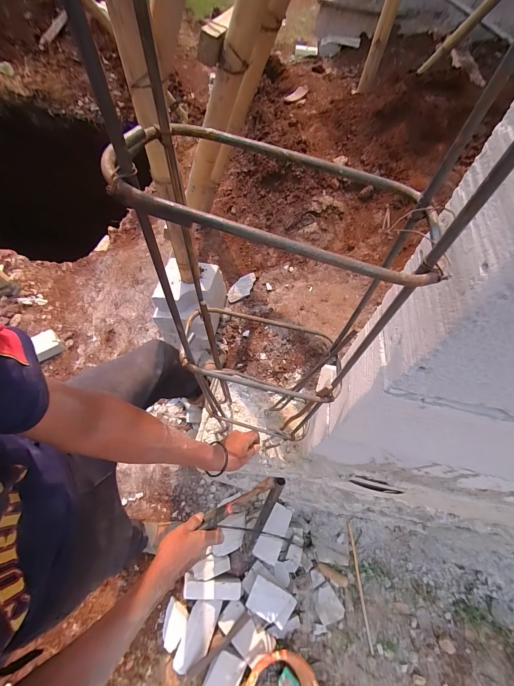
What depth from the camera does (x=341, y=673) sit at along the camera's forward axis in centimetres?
104.8

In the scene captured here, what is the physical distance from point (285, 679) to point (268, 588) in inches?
11.91

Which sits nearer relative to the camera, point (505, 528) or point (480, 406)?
point (480, 406)

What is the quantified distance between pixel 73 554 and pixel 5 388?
39.5cm

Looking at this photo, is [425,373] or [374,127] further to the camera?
[374,127]

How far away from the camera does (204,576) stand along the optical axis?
1.015m

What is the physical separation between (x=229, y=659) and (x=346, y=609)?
473 mm

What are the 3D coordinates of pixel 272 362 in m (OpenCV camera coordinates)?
(0.060, 0.078, 1.148)

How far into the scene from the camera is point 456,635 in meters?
1.107

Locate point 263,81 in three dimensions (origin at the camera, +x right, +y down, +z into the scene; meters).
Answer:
(0.046, -1.785, 1.947)

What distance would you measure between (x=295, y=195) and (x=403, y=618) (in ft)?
6.111

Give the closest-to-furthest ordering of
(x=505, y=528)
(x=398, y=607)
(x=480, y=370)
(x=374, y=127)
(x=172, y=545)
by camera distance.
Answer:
(x=480, y=370), (x=172, y=545), (x=505, y=528), (x=398, y=607), (x=374, y=127)

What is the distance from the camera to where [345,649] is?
42.20 inches

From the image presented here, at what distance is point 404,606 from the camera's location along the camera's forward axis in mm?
1133

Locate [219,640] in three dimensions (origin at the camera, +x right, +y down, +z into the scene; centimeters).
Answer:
(-13.4, 107.1, 102.6)

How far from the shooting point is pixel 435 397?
242 millimetres

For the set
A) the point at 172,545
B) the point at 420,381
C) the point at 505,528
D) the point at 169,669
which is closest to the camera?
the point at 420,381

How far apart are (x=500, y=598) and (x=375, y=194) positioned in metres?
1.840

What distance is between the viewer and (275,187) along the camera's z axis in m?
1.418

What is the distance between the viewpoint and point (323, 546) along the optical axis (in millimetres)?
1157

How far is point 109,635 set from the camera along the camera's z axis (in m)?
0.358

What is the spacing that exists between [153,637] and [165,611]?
0.078 m

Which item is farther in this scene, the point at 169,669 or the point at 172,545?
the point at 169,669
